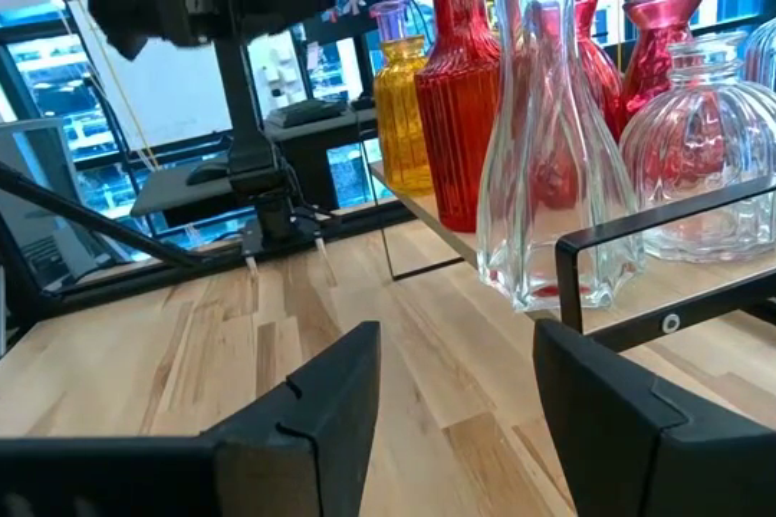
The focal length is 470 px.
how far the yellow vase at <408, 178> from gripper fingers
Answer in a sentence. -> The yellow vase at <408, 178> sits 0.269 m from the gripper's fingertips.
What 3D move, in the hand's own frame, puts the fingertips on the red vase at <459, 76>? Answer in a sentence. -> Go 0.011 m to the right, 0.060 m up and 0.155 m forward.
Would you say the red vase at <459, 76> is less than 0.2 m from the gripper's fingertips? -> Yes.
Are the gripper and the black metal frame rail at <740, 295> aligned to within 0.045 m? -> No.
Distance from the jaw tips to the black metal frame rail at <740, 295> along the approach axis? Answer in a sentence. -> To be level with the black metal frame rail at <740, 295>, the gripper must still advance 0.057 m.
